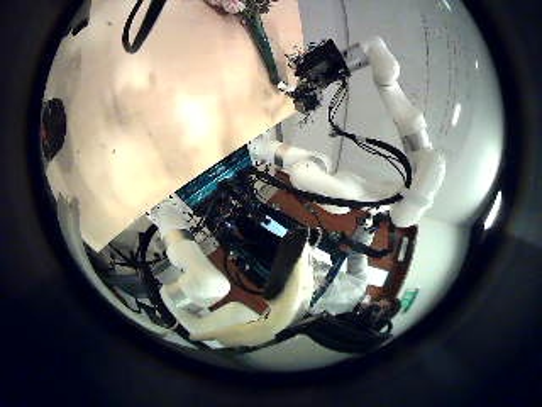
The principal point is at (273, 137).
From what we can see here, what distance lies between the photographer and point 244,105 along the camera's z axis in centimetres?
41.6

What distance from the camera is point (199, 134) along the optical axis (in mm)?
321

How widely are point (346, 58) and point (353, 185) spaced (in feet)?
1.103

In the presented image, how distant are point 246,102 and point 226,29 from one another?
239mm

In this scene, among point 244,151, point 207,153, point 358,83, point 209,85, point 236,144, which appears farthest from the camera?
point 358,83

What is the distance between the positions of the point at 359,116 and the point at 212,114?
109.7 cm

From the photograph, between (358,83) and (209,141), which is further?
(358,83)

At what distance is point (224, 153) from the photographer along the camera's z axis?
1.308 feet

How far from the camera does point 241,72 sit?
0.370 metres

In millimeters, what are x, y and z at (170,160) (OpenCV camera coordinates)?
(-263, 58, 271)

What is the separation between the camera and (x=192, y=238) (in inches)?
9.56

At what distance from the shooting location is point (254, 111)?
454mm

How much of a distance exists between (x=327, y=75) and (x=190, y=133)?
0.428 metres

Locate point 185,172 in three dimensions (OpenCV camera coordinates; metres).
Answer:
(-0.245, 0.097, 0.309)

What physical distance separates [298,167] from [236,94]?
286mm

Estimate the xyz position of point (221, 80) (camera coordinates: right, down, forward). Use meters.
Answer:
(-0.146, -0.161, 0.329)

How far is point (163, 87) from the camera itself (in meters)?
0.222

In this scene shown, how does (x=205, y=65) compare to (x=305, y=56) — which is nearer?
(x=205, y=65)

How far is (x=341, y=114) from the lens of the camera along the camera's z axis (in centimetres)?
106.3

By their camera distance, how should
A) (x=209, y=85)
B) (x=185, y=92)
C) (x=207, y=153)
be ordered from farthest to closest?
(x=207, y=153) → (x=209, y=85) → (x=185, y=92)

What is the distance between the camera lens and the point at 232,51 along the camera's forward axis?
0.326 metres

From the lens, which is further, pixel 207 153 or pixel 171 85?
pixel 207 153

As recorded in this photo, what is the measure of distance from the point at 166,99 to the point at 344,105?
1.178 metres
